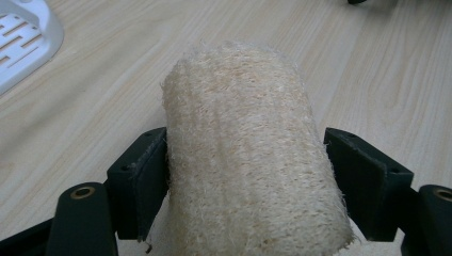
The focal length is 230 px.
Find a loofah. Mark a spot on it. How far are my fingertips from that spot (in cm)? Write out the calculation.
Where the fingertips would meet: at (245, 143), depth ~ 11.4 cm
Loofah: at (242, 155), depth ~ 5.8 cm
Forward = object depth - fingertip depth = 5.8 - 11.4 = -5.6 cm
Right of the fingertips ~ -0.5 cm
Down from the fingertips ~ -0.1 cm
Straight-line distance = sqrt(forward**2 + right**2 + down**2) = sqrt((-5.6)**2 + (-0.5)**2 + (-0.1)**2) = 5.6 cm
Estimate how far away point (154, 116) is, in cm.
13.6
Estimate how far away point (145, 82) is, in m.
0.147
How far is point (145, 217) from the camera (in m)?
0.069
